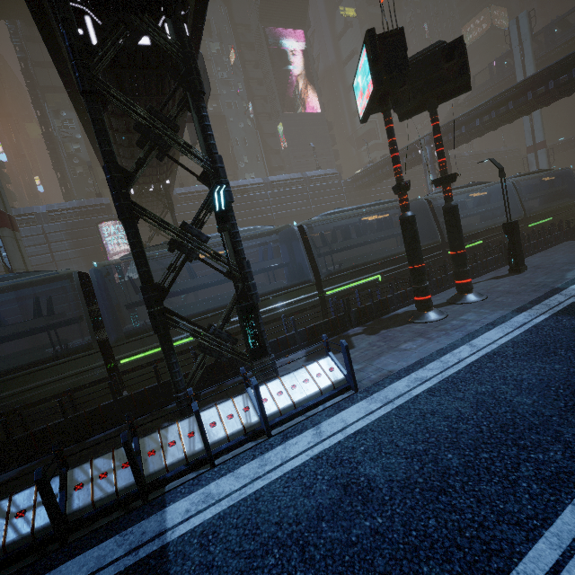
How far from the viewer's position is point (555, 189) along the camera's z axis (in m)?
21.4

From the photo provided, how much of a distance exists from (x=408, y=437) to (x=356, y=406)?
1.44 metres

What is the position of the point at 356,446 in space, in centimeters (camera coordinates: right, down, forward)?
(122, 283, 511)

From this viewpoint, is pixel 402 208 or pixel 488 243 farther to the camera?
pixel 488 243

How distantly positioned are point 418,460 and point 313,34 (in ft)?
337

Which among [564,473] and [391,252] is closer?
[564,473]

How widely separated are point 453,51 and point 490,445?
1220 centimetres

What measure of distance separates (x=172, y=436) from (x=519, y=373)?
24.0 feet

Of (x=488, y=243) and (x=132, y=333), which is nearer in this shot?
(x=132, y=333)

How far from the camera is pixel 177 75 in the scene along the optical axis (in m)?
8.34

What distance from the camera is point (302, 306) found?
12.4 meters

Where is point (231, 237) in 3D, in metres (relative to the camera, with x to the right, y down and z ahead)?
(-1.57, -1.40, 8.05)

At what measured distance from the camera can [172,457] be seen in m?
5.51

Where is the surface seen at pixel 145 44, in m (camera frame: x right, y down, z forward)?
(-4.09, -7.03, 8.31)

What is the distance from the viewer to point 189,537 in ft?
13.6

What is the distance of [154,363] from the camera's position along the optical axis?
9.42 metres

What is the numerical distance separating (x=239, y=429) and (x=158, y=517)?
189cm

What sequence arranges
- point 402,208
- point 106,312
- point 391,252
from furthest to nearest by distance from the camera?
point 391,252 > point 402,208 > point 106,312

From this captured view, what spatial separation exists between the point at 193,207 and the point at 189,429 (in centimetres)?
3155

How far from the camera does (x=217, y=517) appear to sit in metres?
4.35

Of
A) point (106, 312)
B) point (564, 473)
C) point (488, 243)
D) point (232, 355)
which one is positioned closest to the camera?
point (564, 473)

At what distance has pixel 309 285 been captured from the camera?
1246 cm

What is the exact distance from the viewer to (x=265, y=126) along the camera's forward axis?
171 feet
